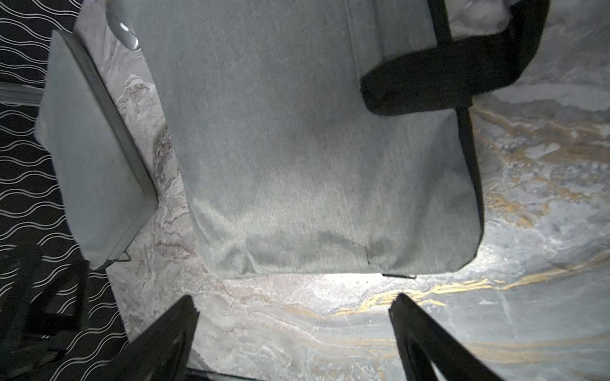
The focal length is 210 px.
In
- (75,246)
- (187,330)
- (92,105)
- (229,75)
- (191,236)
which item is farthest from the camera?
(75,246)

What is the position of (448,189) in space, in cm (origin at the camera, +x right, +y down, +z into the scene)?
(10.0, 0.0, 14.4)

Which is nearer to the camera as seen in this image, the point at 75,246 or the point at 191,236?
the point at 191,236

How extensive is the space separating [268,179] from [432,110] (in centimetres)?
13.8

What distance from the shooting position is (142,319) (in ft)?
1.589

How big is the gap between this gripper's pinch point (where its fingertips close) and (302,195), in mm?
105

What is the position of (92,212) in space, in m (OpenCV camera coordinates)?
(-0.426, 0.046, 0.441)

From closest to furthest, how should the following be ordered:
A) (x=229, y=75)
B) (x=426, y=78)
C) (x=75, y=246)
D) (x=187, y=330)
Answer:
(x=187, y=330) < (x=426, y=78) < (x=229, y=75) < (x=75, y=246)

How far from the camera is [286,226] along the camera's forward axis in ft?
0.682

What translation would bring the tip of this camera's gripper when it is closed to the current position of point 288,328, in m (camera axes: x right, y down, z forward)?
(-0.014, 0.117, 0.180)

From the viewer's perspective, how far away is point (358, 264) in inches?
7.11

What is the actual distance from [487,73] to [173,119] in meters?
0.312

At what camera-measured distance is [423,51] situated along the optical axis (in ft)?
0.460

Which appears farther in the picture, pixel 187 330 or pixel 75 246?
pixel 75 246

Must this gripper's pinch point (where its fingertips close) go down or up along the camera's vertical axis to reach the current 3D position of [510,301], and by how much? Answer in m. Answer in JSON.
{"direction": "down", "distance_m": 0.031}

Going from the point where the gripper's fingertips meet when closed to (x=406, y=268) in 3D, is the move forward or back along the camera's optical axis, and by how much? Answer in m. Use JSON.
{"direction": "forward", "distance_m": 0.069}

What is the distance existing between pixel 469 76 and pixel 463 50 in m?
0.016

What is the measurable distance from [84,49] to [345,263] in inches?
25.63

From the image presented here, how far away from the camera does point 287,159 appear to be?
0.190m

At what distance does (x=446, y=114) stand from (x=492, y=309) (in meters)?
0.151

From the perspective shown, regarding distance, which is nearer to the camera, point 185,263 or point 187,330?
point 187,330

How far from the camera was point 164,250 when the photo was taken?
15.63 inches

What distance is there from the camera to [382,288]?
0.210m

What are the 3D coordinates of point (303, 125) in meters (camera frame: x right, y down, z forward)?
(0.003, -0.050, 0.179)

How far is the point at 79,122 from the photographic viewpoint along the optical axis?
426mm

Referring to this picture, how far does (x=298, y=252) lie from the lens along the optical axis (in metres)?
0.209

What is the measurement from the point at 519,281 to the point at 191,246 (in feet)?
1.302
